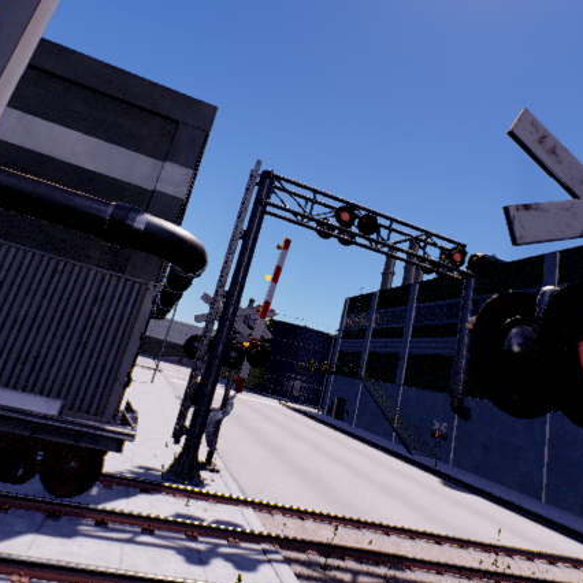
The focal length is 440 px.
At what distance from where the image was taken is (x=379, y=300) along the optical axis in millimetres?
50645

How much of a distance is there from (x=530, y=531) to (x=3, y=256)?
66.6 feet

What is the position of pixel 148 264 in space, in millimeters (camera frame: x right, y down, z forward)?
(-4252, -862, 13019)

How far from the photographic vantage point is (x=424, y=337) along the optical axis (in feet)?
133

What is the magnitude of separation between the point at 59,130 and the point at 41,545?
36.0ft

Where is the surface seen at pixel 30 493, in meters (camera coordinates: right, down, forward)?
(-4.71, 3.57, 8.42)

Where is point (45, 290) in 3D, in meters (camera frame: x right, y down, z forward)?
(-4.49, -0.06, 8.06)

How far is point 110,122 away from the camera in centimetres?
1325

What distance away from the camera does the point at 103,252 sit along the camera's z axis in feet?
42.2

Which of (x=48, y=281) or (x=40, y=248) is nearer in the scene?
(x=48, y=281)

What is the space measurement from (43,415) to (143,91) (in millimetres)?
10262

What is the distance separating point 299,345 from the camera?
76.0 m

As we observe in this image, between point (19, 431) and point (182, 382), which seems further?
point (182, 382)

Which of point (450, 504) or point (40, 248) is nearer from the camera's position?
point (40, 248)

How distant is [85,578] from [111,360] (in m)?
3.36

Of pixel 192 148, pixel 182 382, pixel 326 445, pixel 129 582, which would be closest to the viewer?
pixel 129 582

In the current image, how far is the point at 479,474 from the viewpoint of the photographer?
101ft

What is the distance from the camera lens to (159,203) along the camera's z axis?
43.6 ft

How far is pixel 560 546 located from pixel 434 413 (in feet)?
65.3

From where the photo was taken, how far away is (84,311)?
27.0 feet

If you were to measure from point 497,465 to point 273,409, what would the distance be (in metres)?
22.8

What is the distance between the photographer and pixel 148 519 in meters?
8.28

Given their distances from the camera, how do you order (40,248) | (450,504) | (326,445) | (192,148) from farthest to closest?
(326,445) > (450,504) > (192,148) > (40,248)
